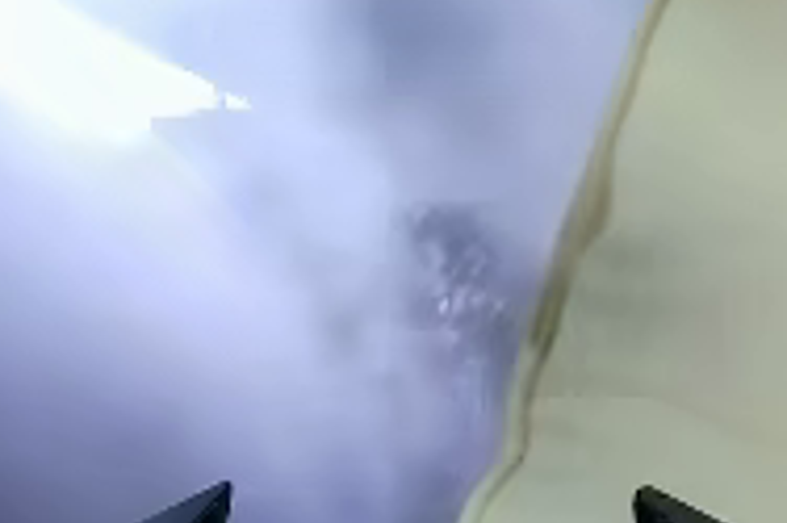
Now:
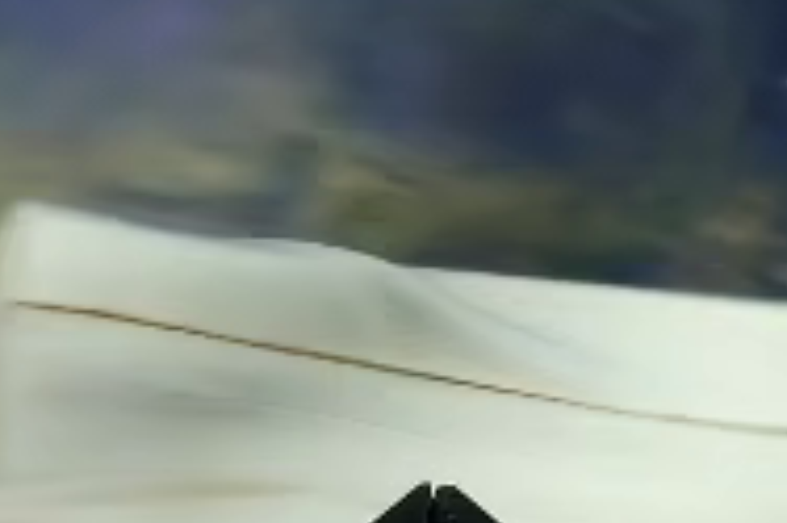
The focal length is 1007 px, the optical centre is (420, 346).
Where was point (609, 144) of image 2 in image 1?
out of view
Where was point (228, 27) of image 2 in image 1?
out of view
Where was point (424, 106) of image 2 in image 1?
out of view
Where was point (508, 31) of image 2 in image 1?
out of view
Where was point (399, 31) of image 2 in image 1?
out of view
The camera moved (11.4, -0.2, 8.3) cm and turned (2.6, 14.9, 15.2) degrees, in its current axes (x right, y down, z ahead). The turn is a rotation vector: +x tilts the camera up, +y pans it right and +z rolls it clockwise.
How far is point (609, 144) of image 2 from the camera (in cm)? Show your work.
Match in image 1: out of view, so can't triangulate
Estimated depth ≈ 30.5 cm
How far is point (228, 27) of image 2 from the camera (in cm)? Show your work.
Match in image 1: out of view, so can't triangulate
Estimated depth ≈ 24.2 cm
